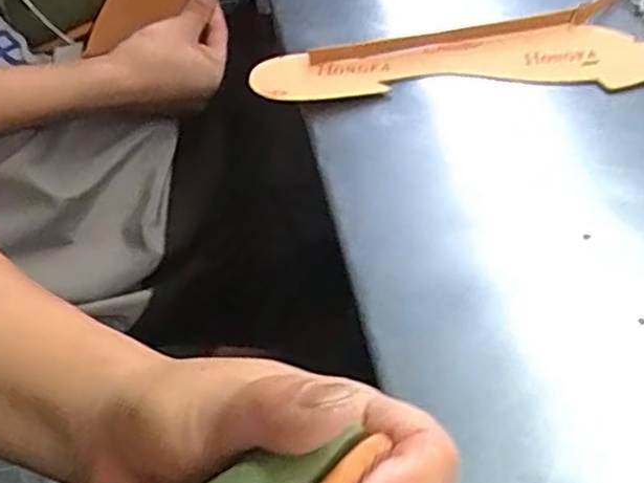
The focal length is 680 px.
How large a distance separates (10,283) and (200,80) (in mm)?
299

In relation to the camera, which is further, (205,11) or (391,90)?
(205,11)

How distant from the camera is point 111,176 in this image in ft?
1.84

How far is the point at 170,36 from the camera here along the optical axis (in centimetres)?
54.0

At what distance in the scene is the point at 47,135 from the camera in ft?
1.74

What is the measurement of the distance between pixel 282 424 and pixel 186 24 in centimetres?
46.1

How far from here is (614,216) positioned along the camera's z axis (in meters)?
0.32

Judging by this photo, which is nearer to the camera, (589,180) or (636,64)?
(589,180)

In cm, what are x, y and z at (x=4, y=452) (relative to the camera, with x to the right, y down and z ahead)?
(-12.1, 8.0, 26.8)

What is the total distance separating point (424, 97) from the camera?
39.6 centimetres

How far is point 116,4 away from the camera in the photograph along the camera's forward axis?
575mm

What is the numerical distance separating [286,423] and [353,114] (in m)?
0.25

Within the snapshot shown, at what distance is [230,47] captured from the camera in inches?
23.12

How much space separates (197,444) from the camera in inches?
7.58

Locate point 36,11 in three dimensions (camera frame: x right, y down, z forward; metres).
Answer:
(-0.246, -0.199, 0.592)

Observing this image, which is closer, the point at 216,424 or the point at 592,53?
the point at 216,424

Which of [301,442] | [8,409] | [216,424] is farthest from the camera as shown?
[8,409]

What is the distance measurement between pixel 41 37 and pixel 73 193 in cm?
16.7

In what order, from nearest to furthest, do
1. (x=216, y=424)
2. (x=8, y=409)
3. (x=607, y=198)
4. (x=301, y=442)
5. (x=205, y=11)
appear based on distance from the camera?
(x=301, y=442) → (x=216, y=424) → (x=8, y=409) → (x=607, y=198) → (x=205, y=11)

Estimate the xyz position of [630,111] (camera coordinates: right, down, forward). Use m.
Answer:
(0.173, -0.073, 0.370)

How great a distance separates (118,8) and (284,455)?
50.4 centimetres

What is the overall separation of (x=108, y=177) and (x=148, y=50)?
0.11 m

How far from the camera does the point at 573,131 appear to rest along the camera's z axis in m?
0.37
